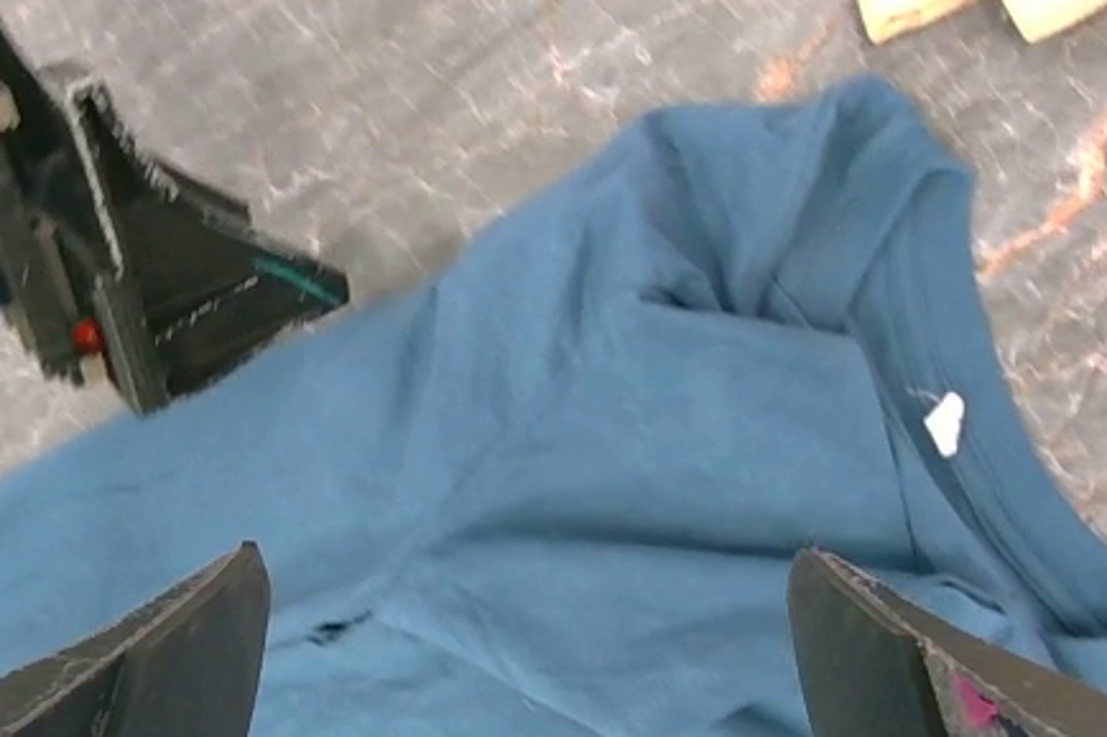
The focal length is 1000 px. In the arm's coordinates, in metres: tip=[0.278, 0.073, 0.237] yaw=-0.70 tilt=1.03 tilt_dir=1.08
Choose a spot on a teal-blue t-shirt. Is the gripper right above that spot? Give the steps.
Teal-blue t-shirt: pixel (529, 485)
Where the gripper would land: (719, 569)
Gap right in the image ≈ -0.070 m
Gap up in the image ≈ 0.030 m
Image right, in the arm's axes = (cos(yaw), sin(yaw)) = (cos(-0.70), sin(-0.70)) = (0.765, -0.644)
Image up, in the arm's axes = (-sin(yaw), cos(yaw)) = (0.644, 0.765)
Move = gap right × image right + gap up × image up = -0.070 × (0.765, -0.644) + 0.030 × (0.644, 0.765) = (-0.034, 0.068) m
Goal = tip + move = (0.278, 0.073) + (-0.034, 0.068) = (0.244, 0.141) m
Length of the move = √((-0.034)² + 0.068²) = 0.076 m
Lined up (within 0.02 m)? 0.076 ≥ 0.02, so no
